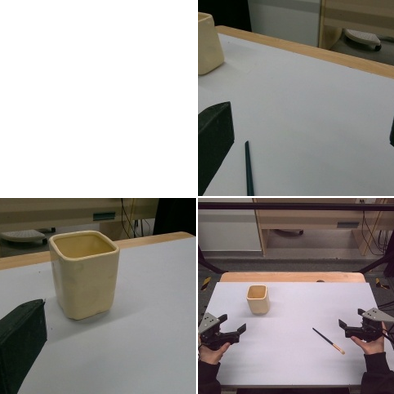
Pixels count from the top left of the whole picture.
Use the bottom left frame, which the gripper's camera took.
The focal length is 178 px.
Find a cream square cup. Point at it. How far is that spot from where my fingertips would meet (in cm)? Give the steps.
Where the fingertips would meet: at (120, 307), depth ≈ 11.4 cm
Cream square cup: at (85, 273), depth ≈ 22.0 cm
Forward = object depth - fingertip depth = 22.0 - 11.4 = 10.6 cm
Right of the fingertips ≈ -3.5 cm
Down from the fingertips ≈ -3.5 cm
Total distance = √(forward² + right² + down²) = √(10.6² + (-3.5)² + (-3.5)²) = 11.7 cm
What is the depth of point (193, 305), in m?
0.33
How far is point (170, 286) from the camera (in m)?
0.37
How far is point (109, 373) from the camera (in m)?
0.22
